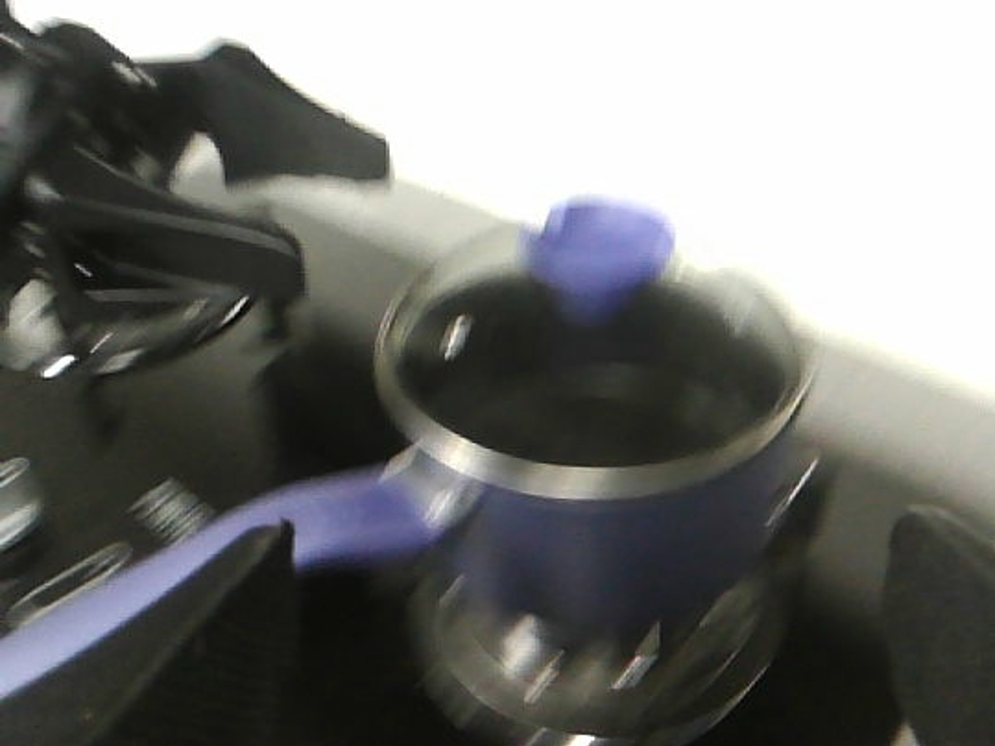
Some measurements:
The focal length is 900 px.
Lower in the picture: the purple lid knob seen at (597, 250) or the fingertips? The fingertips.
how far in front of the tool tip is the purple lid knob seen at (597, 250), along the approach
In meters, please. 0.245 m.
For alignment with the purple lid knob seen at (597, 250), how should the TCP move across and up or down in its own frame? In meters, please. 0.003 m right, 0.022 m down.
